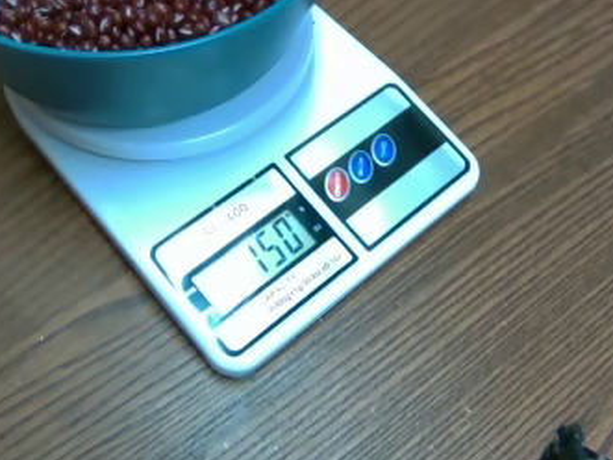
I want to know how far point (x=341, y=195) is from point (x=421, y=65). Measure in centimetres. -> Roughly 10.5 cm.
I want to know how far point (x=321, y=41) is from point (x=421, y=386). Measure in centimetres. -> Roughly 16.6 cm.
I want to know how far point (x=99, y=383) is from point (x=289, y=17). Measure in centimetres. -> Roughly 15.5 cm.
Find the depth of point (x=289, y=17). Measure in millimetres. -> 205 mm from the camera.
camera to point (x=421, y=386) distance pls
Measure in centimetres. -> 24.7 cm, roughly.
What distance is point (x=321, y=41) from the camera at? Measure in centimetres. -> 29.5 cm from the camera.
